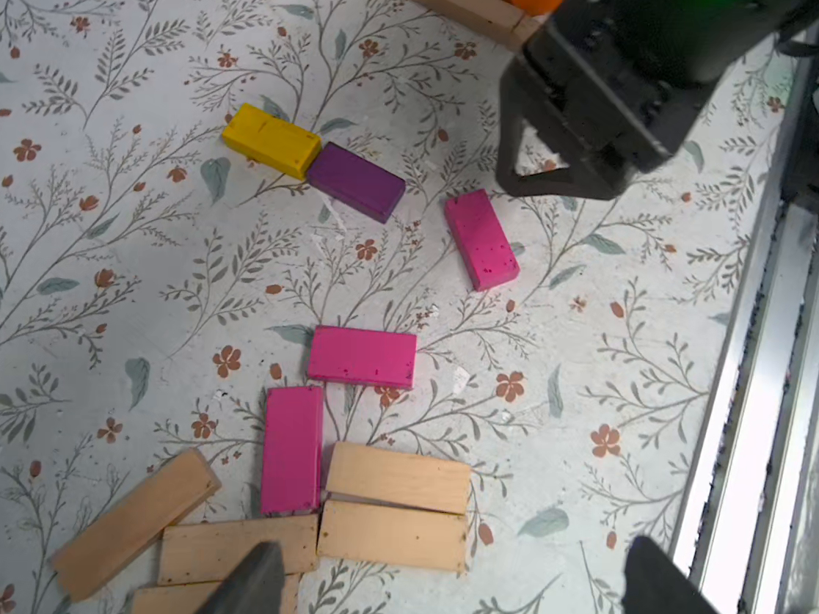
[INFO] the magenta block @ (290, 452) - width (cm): 3
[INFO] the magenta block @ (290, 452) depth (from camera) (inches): 10
